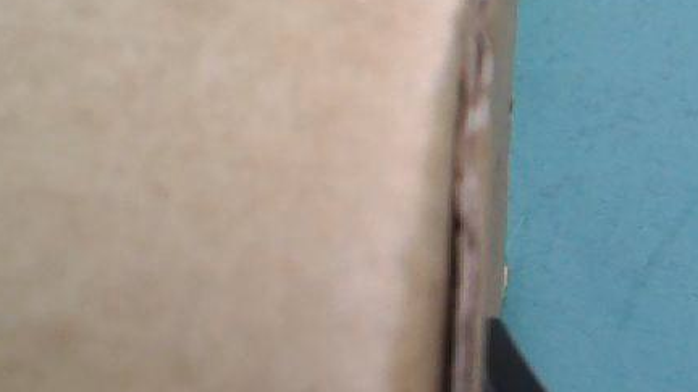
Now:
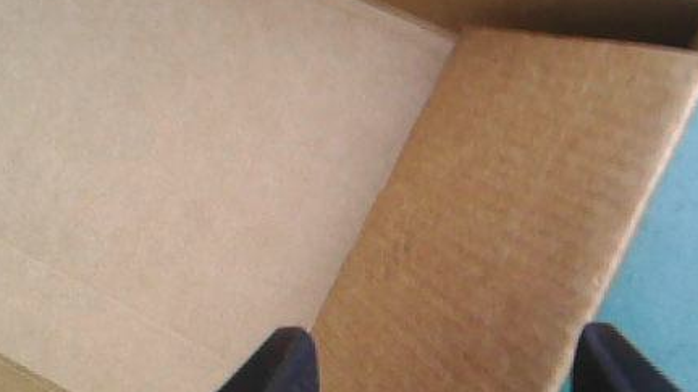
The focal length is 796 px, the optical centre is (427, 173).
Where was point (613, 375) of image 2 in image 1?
on the gripper
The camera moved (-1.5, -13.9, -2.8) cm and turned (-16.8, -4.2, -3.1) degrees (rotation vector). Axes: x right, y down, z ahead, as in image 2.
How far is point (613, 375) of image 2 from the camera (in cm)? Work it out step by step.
Match in image 1: it moves with the camera, so can't triangulate
Depth ≈ 10.0 cm
